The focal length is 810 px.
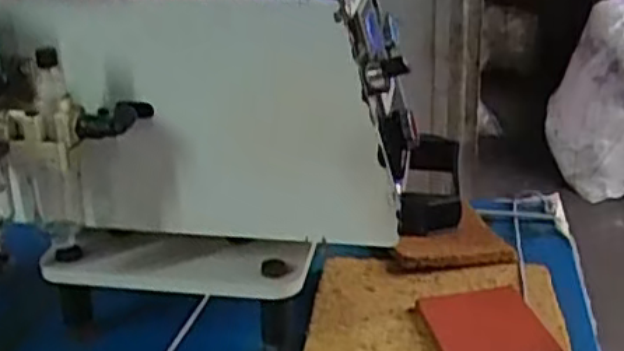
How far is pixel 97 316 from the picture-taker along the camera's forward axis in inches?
23.24

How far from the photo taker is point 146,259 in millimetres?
552

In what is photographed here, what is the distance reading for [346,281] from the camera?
65.0 centimetres

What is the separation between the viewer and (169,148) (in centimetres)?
52.2

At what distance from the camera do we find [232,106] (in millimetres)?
488

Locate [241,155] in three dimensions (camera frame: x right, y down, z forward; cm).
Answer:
(-4.5, -1.2, 51.1)

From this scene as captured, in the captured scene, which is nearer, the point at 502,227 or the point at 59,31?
the point at 59,31

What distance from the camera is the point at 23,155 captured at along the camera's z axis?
48.6 centimetres

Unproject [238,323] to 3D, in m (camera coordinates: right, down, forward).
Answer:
(-0.052, 0.105, 0.570)

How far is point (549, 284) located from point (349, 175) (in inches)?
9.30

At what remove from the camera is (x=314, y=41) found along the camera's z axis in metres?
0.468

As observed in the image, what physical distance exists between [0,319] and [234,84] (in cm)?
30.4

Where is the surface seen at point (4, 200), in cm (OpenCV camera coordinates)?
(-20.8, 1.7, 54.3)

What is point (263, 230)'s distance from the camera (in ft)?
1.764

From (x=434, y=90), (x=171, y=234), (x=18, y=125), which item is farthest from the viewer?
(x=434, y=90)

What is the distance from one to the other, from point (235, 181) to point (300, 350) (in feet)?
0.468

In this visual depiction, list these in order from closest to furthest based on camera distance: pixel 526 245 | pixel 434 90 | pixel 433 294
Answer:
pixel 433 294, pixel 526 245, pixel 434 90

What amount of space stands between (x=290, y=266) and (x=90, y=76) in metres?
0.182

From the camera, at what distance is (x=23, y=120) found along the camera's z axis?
47.7 cm

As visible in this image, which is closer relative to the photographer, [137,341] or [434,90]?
[137,341]

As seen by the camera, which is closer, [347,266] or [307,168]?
[307,168]

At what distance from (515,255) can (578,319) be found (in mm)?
76

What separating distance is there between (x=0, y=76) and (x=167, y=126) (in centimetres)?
10.8
